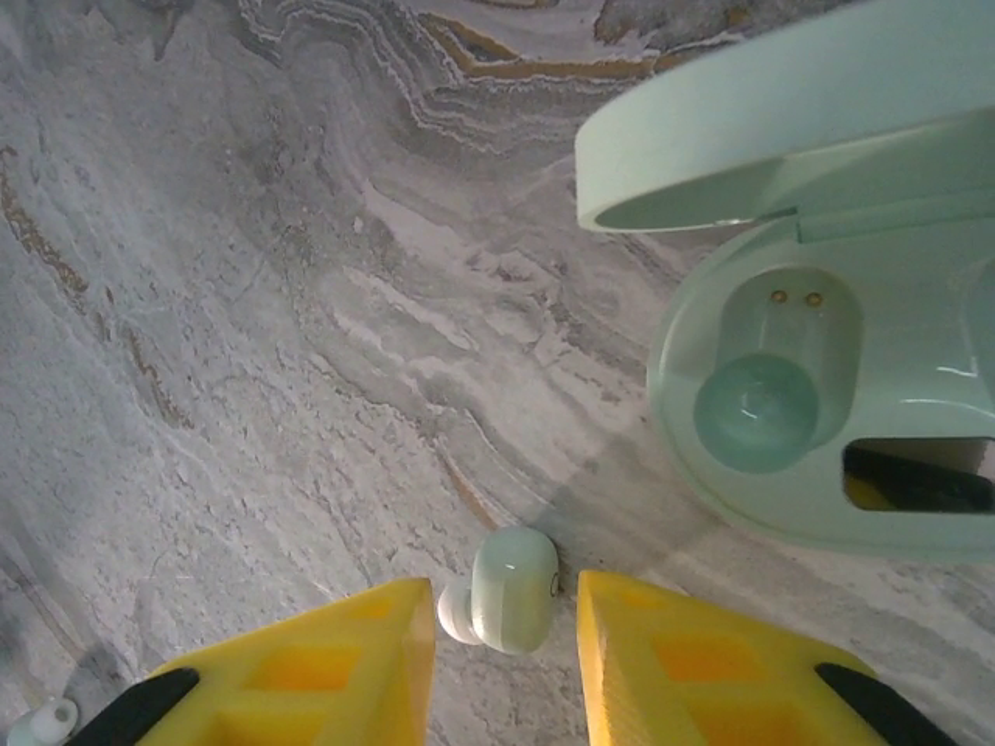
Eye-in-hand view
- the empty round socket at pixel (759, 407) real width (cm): 1.4
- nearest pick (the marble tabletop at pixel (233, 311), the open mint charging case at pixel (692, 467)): open mint charging case
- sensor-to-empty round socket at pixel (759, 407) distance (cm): 7.3
